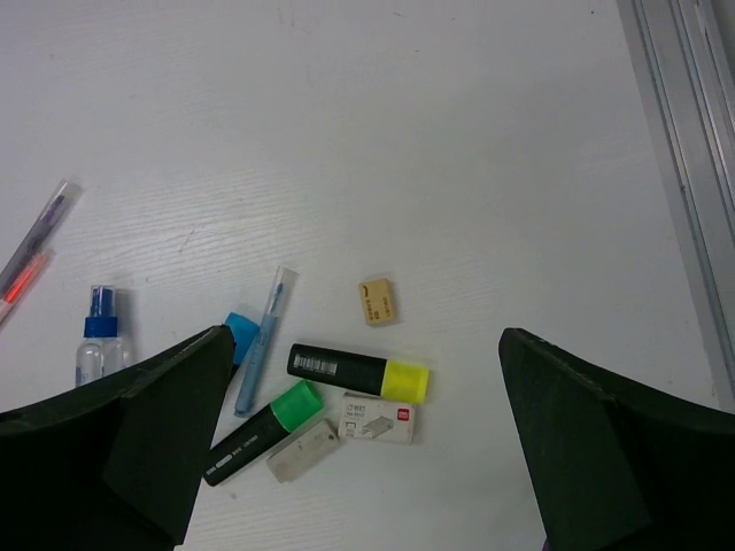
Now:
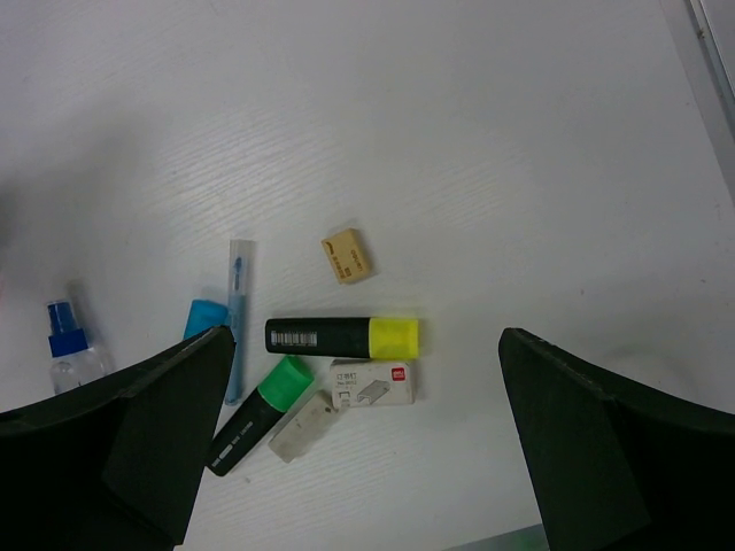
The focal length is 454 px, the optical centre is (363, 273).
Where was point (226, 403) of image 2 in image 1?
[233, 413]
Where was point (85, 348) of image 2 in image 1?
[114, 336]
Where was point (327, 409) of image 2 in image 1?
[331, 436]
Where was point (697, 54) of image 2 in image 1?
[680, 202]
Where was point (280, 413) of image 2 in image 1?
[286, 433]
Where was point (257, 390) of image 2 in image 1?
[270, 407]
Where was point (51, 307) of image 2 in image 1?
[95, 290]
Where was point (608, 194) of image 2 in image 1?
[602, 295]
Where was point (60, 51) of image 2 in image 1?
[169, 81]
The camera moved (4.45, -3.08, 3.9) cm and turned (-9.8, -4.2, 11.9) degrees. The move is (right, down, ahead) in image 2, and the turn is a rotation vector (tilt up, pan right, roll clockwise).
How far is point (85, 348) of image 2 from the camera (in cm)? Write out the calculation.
Same point in image 1: (114, 336)
Lens distortion: small
With the camera's turn undone = (114, 336) rotated by (9.8, 4.2, -11.9) degrees = (169, 302)
Shift in x = 169 - 85 = 84 px
Pixels from centre = 169 - 363 = -194 px
Depth = (focal length × move right - pixels from centre × move ahead) / shift = (454 × 4.45 - (-194) × 3.9) / 84 = (2020.3 - (-756.6)) / 84 = 2776.9 / 84 = 33.1 cm
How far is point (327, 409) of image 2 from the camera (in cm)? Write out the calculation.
Same point in image 1: (331, 436)
Lens distortion: small
With the camera's turn undone = (331, 436) rotated by (9.8, 4.2, -11.9) degrees = (390, 353)
Shift in x = 390 - 327 = 63 px
Pixels from centre = 390 - 363 = 27 px
Depth = (focal length × move right - pixels from centre × move ahead) / shift = (454 × 4.45 - 27 × 3.9) / 63 = (2020.3 - 105.3) / 63 = 1915 / 63 = 30.4 cm
